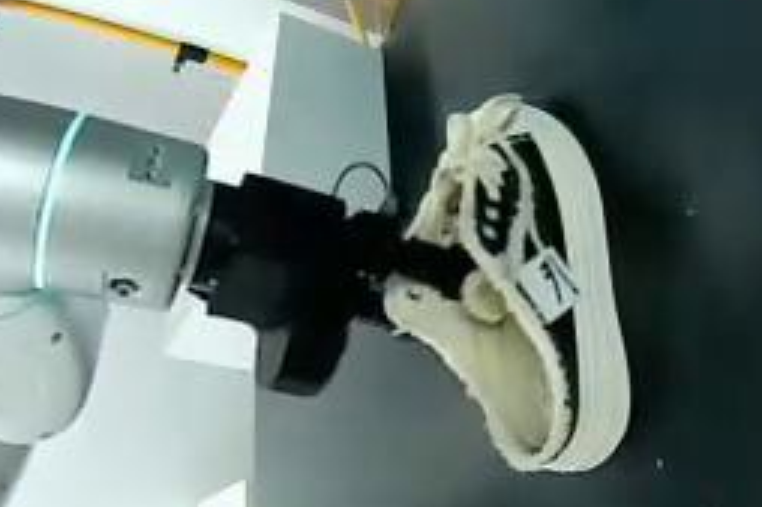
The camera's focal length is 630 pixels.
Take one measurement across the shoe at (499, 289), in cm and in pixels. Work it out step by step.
True span ≈ 13.0 cm
Edges: (385, 307), (610, 273)
Span in pixels = √((610 − 385)² + (307 − 273)²) = 228 px
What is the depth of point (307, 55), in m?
0.654
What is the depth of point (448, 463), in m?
0.471
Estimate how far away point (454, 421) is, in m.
0.475
